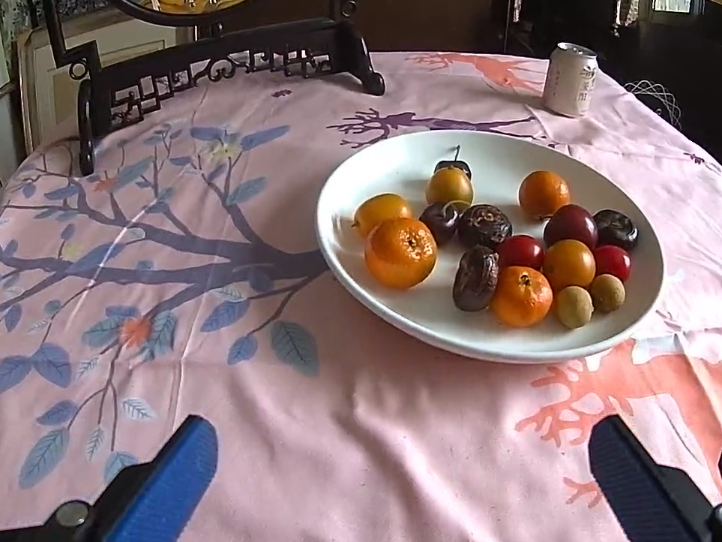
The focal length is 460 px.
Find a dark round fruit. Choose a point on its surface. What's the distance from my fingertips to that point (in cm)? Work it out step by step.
Where the fingertips would meet: pixel (400, 406), depth ≈ 13.1 cm
Dark round fruit: pixel (477, 269), depth ≈ 27.1 cm
Ahead = object depth − fingertip depth = 27.1 − 13.1 = 14.0 cm
Right of the fingertips ≈ 4.6 cm
Down from the fingertips ≈ -4.5 cm
Distance = √(ahead² + right² + down²) = √(14.0² + 4.6² + (-4.5)²) = 15.4 cm
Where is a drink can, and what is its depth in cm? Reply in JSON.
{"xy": [573, 65], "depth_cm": 50.0}
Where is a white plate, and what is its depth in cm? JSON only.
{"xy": [399, 164], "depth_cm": 38.2}
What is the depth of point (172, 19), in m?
0.421
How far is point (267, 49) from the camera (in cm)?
51.6
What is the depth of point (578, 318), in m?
0.271
